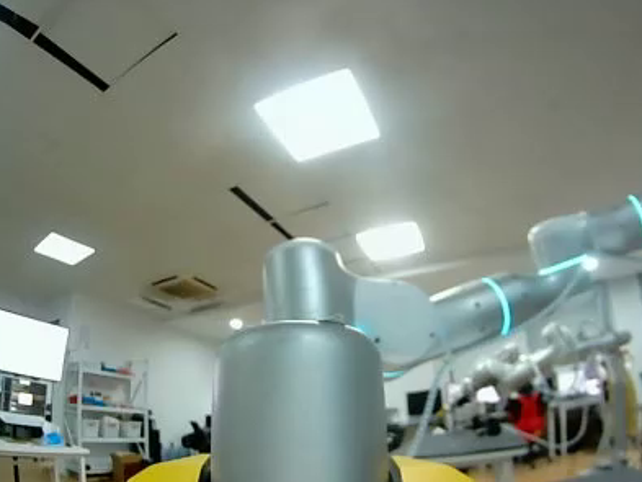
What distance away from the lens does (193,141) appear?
2174 mm

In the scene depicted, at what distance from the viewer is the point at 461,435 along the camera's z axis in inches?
71.15

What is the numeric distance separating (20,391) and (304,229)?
2696mm

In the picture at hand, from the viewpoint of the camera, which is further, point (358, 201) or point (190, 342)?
point (190, 342)

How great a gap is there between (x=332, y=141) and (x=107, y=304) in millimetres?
4141

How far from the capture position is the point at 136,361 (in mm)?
4370

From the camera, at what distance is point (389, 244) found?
3510 millimetres

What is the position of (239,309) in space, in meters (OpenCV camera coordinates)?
(-1.216, 1.002, 4.972)

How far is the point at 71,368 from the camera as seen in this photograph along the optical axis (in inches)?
137.07

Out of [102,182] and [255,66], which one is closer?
[255,66]

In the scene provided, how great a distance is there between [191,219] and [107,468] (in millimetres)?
3399

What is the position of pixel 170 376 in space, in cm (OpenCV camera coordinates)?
(-236.5, 204.4, 473.7)

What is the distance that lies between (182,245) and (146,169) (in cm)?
117.3

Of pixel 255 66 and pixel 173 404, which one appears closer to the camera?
pixel 255 66

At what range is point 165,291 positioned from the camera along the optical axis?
4261 mm

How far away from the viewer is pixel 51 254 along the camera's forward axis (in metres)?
2.994

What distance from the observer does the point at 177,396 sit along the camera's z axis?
4.691m
